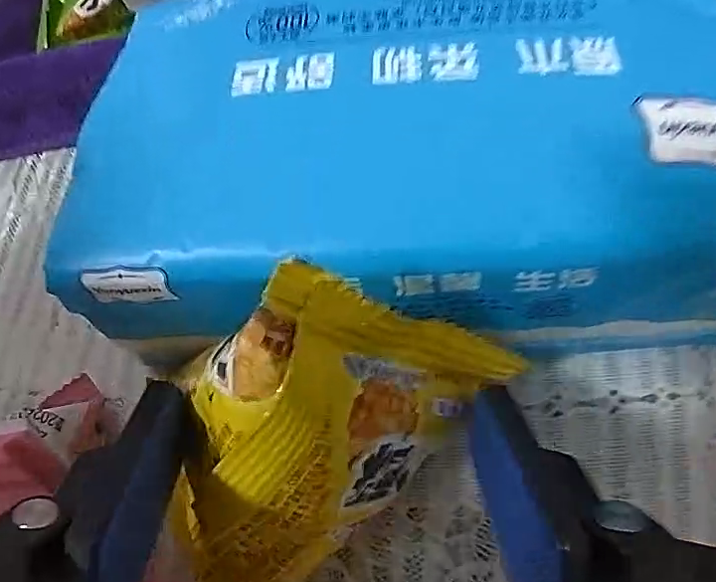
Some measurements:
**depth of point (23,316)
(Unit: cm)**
Somewhere near 17.3 centimetres.

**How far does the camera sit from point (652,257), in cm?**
Approximately 9.4 centimetres.

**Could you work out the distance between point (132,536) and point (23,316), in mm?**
About 119 millimetres apart.

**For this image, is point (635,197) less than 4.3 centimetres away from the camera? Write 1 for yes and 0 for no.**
0

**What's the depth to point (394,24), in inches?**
The camera is 4.7 inches from point (394,24).

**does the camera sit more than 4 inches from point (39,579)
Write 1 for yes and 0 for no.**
0

